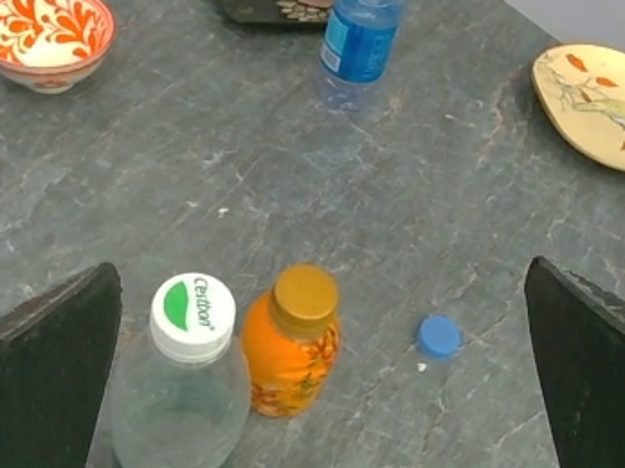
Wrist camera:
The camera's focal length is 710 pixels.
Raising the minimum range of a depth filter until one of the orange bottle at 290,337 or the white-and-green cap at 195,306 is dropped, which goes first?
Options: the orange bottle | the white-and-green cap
the white-and-green cap
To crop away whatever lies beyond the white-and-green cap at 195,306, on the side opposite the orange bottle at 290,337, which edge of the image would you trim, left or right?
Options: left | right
left
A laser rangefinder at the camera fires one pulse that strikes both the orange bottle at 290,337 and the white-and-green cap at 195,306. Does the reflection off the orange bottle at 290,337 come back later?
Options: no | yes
yes
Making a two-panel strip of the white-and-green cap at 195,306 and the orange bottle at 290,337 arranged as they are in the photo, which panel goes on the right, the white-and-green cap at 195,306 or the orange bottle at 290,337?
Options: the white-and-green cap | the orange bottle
the orange bottle
